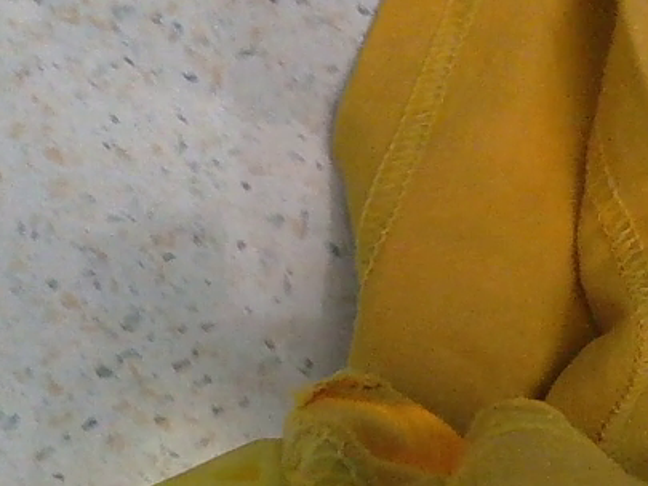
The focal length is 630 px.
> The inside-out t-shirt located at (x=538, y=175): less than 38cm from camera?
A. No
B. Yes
B
